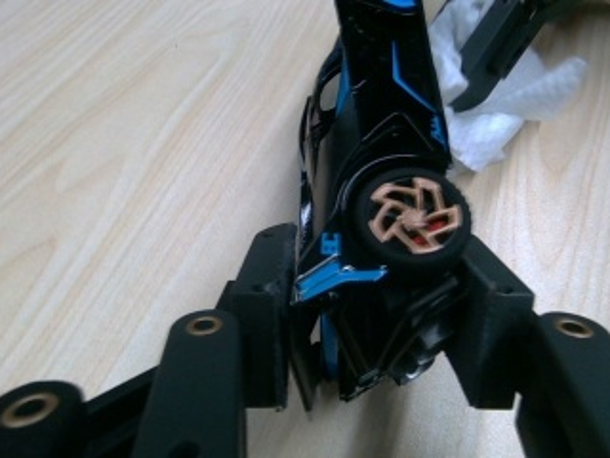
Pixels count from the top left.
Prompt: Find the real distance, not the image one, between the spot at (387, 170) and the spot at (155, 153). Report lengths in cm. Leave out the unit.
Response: 12.5

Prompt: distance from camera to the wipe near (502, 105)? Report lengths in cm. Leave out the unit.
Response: 14.8

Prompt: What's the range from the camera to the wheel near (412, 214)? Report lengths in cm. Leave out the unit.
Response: 7.0

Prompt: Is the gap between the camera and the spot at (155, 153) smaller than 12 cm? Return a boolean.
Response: False

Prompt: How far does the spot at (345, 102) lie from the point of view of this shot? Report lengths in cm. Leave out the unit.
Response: 8.8

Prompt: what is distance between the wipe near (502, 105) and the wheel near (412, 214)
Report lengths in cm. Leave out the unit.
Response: 10.4

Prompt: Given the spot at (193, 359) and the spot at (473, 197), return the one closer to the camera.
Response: spot at (193, 359)

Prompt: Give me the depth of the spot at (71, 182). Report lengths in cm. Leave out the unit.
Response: 16.9

